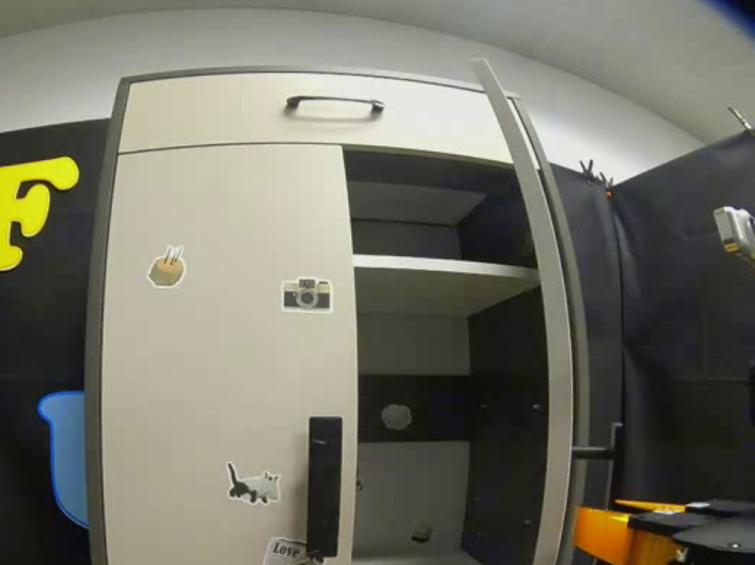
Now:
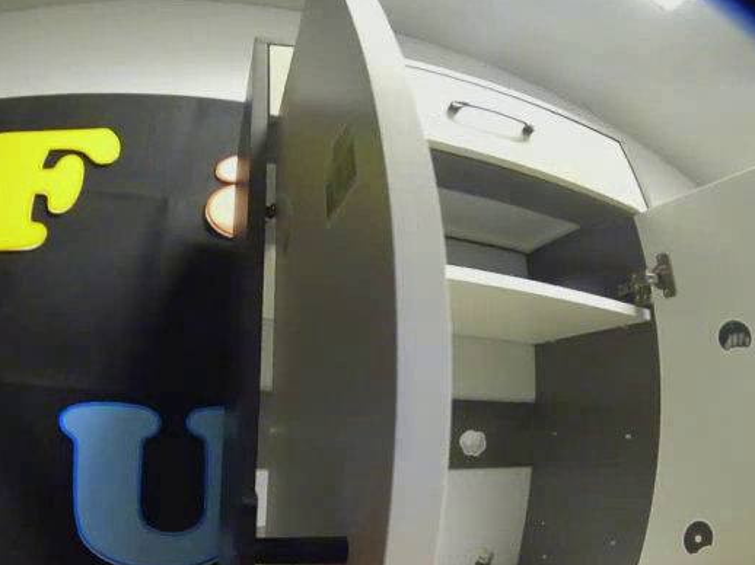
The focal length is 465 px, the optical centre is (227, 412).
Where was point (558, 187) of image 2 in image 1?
[436, 160]
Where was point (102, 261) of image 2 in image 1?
[70, 273]
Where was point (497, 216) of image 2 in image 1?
[392, 196]
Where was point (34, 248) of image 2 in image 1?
[13, 267]
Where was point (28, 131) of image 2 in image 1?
[3, 166]
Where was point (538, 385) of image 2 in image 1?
[471, 357]
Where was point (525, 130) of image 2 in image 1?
[374, 110]
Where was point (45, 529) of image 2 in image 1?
[32, 498]
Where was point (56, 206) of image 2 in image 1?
[28, 230]
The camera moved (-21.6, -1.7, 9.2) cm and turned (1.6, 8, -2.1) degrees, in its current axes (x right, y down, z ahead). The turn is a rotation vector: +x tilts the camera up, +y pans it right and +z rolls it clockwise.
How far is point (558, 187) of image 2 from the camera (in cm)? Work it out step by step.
In image 1: (436, 160)
Lens distortion: too large to triangulate
Depth ≈ 39.3 cm
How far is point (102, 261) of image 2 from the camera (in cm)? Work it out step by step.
In image 1: (70, 273)
Lens distortion: too large to triangulate
Depth ≈ 71.4 cm
